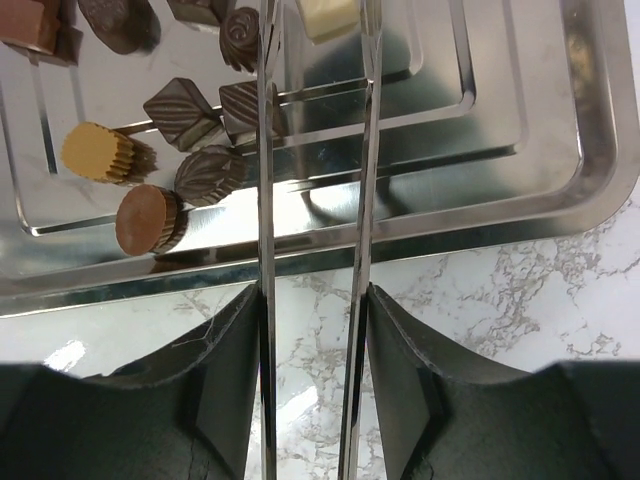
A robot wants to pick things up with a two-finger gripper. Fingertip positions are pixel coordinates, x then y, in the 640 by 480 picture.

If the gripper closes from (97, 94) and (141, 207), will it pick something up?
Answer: No

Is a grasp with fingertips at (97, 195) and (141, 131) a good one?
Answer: Yes

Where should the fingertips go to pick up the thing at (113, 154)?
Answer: [[88, 191], [127, 116]]

